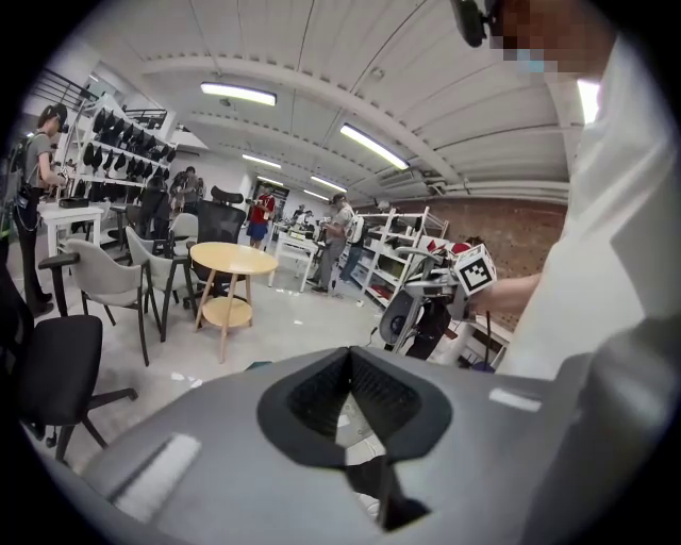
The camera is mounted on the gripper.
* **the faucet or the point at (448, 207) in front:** Not in frame
* **the round wooden table observed depth:** 0.86 meters
